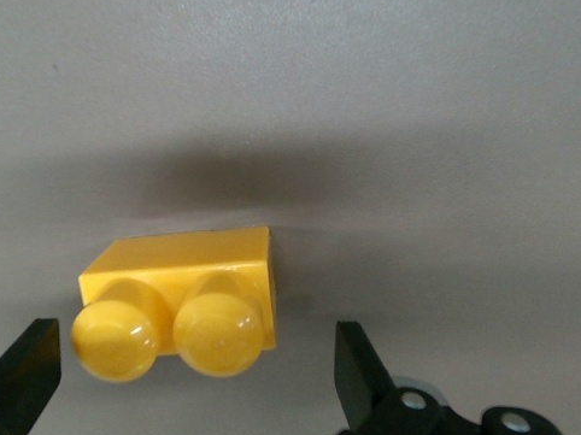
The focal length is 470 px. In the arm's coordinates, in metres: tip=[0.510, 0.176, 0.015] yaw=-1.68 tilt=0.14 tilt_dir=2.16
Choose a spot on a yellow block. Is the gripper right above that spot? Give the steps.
Yellow block: at (183, 300)
Where the gripper would land: (208, 301)
Error right in the picture ~ -0.001 m
Error up in the picture ~ 0.024 m
Picture right, in the arm's axes = (cos(yaw), sin(yaw)) = (cos(-1.68), sin(-1.68)) = (-0.109, -0.994)
Picture up, in the arm's axes = (-sin(yaw), cos(yaw)) = (0.994, -0.109)
Move = error right * picture right + error up * picture up = -0.001 * (-0.109, -0.994) + 0.024 * (0.994, -0.109) = (0.024, -0.002) m
Goal = tip + move = (0.510, 0.176) + (0.024, -0.002) = (0.534, 0.174) m
Length of the move = sqrt(0.024**2 + (-0.002)**2) = 0.024 m
Lined up (within 0.02 m)? 0.024 >= 0.02, so no
